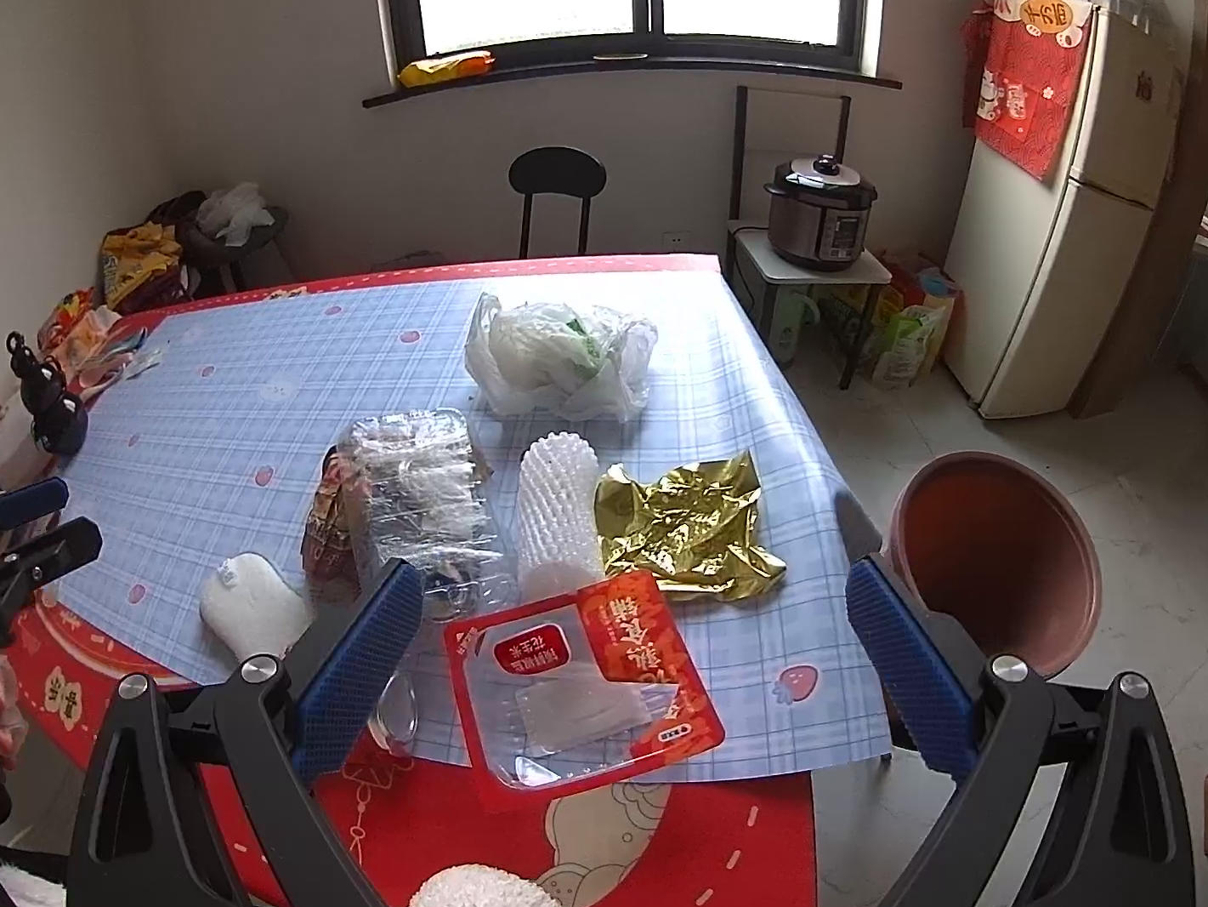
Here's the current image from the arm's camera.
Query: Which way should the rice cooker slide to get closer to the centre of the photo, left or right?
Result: left
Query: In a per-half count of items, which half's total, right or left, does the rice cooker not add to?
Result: left
